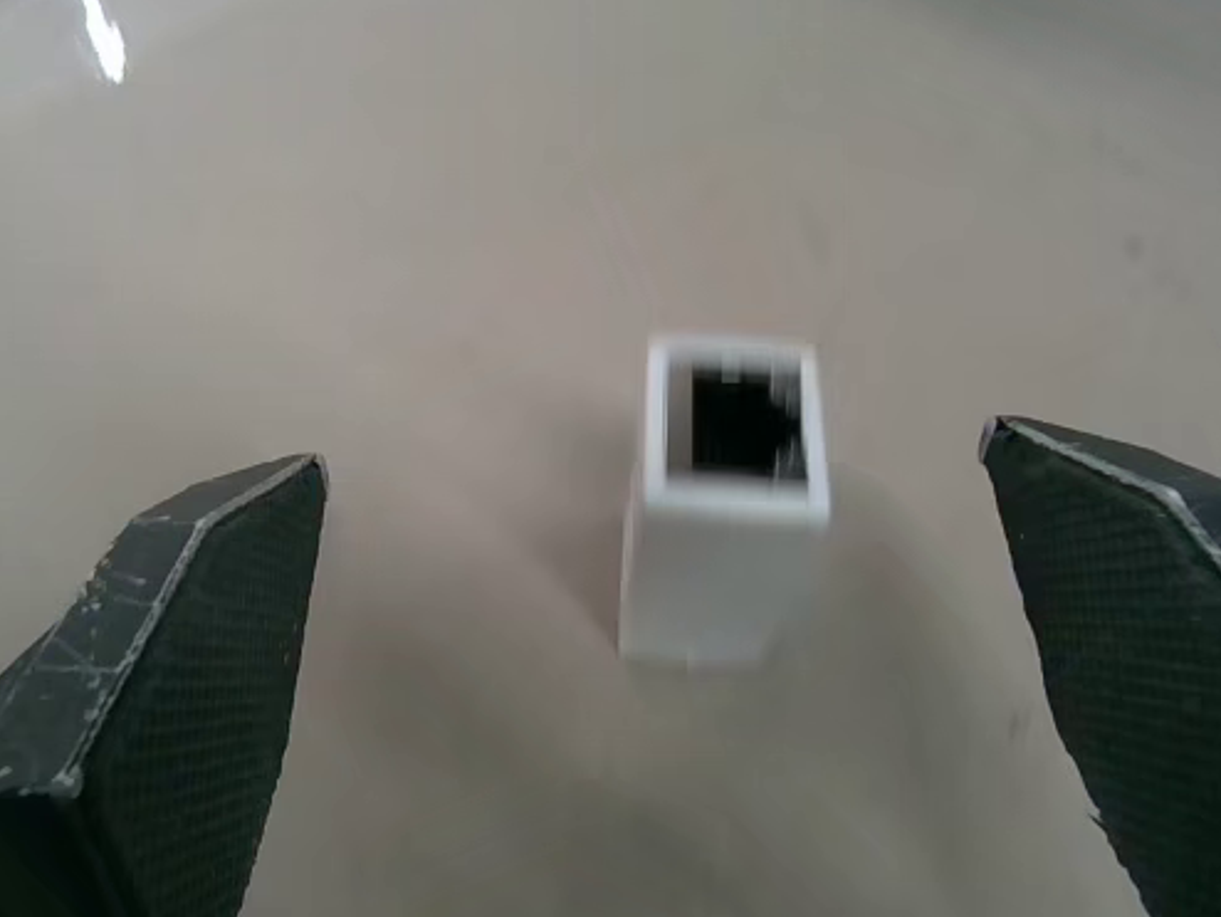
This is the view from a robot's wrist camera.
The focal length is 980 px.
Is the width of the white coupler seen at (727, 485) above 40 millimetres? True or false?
false
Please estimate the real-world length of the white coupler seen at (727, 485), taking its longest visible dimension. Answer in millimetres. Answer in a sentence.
The actual length of the white coupler seen at (727, 485) is close to 36 millimetres.
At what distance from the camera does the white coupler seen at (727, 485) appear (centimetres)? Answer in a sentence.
The distance between the lens and the white coupler seen at (727, 485) is 9 centimetres.
